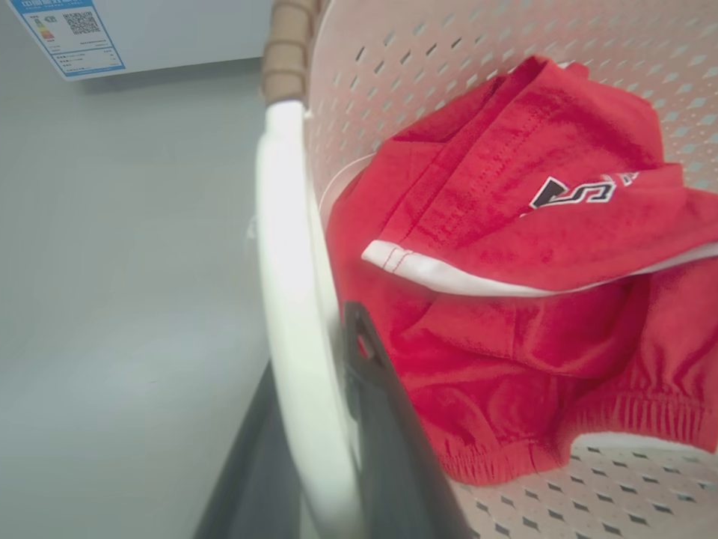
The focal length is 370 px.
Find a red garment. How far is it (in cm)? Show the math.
Location: (587, 294)
Edges: (566, 69), (576, 436)
Size in pixels = sqrt((576 - 566)^2 + (436 - 69)^2) = 367 px
Actual size ≈ 16.7 cm
Depth = focal length * actual size / size in pixels = 370 * 16.7 / 367 = 16.8 cm
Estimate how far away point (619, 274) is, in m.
0.154
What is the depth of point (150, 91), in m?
0.446
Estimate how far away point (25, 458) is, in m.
0.368
